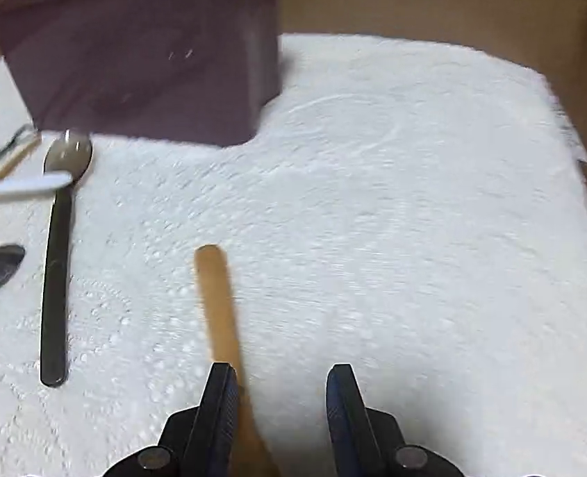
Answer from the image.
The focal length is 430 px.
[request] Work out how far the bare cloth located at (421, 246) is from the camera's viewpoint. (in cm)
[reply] Approximately 18cm
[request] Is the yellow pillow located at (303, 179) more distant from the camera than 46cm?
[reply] Not in frame
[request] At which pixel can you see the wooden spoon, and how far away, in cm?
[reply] (222, 322), 16cm
